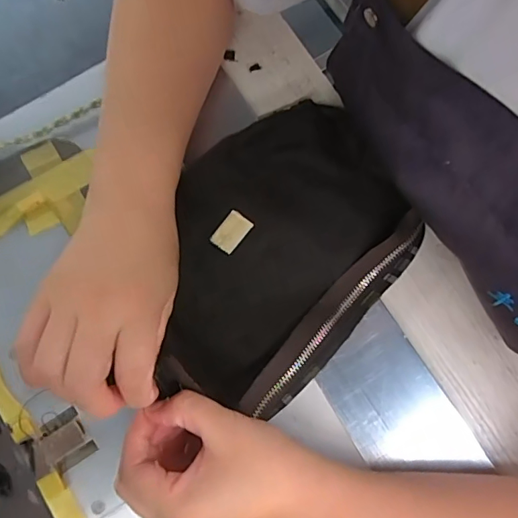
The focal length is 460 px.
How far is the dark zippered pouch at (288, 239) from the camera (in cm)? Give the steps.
Edges: (282, 109), (280, 411)
Physical size: about 21.1 cm
Size in the image = sqrt((282 - 280)^2 + (411 - 109)^2) = 302 px
Depth = focal length * physical size / size in the image = 460 * 21.1 / 302 = 32.1 cm
